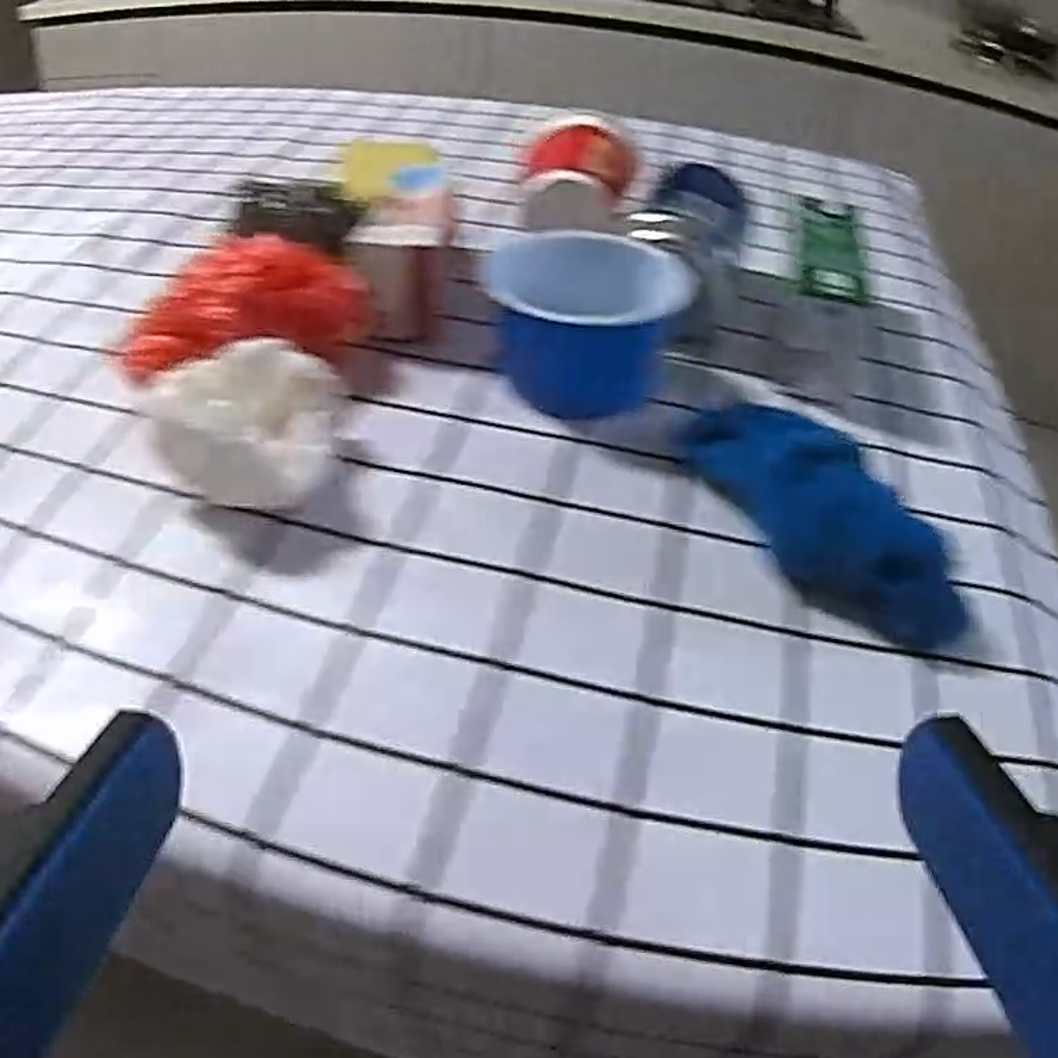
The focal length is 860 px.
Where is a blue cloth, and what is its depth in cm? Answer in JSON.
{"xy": [848, 541], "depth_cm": 26.2}
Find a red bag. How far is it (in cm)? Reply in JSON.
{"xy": [241, 289], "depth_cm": 33.0}
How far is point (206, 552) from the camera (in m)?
0.28
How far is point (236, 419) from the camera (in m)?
0.27
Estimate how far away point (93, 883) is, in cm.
7.9
